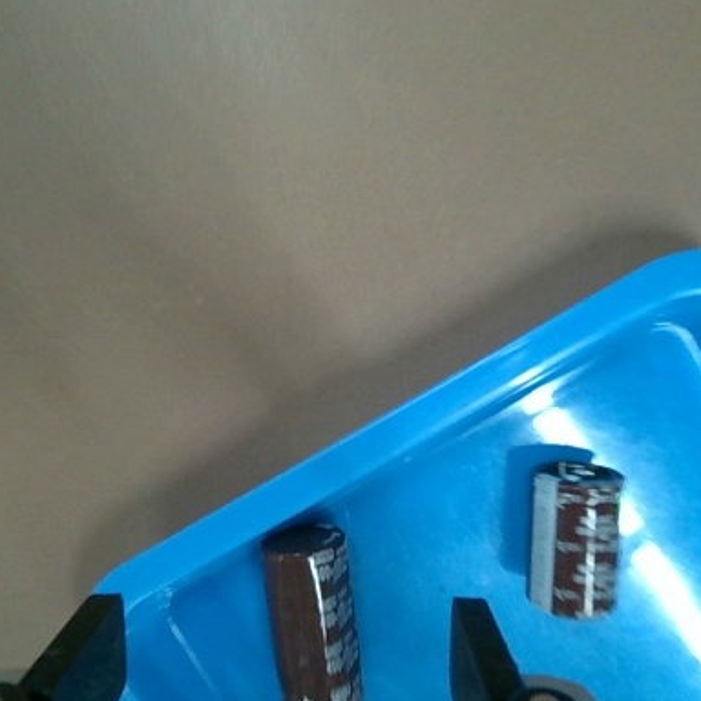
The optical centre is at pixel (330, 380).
What move, in inches along the camera axes (x right, y down, z forward), would bring the gripper's fingertips exactly to the dark brown cylindrical capacitor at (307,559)?
[0.1, -0.2, 2.4]
